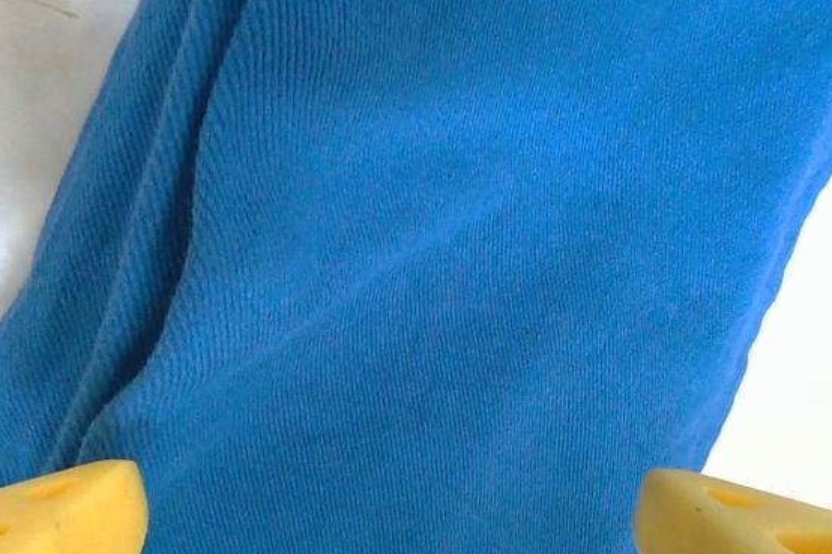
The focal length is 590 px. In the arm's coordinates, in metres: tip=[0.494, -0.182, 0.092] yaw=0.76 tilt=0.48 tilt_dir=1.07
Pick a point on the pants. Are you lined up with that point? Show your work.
Pants: pixel (458, 258)
Where the gripper would land: (286, 353)
Gap right in the picture ≈ 0.051 m
Gap up in the picture ≈ 0.017 m
Picture right, in the arm's axes = (cos(yaw), sin(yaw)) = (cos(0.76), sin(0.76)) = (0.725, 0.689)
Picture up, in the arm's axes = (-sin(yaw), cos(yaw)) = (-0.689, 0.725)
Move = gap right × picture right + gap up × picture up = 0.051 × (0.725, 0.689) + 0.017 × (-0.689, 0.725) = (0.025, 0.047) m
New position = tip + move = (0.494, -0.182) + (0.025, 0.047) = (0.519, -0.135) m
Distance to move = √(0.025² + 0.047²) = 0.053 m
Lined up (within 0.02 m)? 0.053 ≥ 0.02, so no
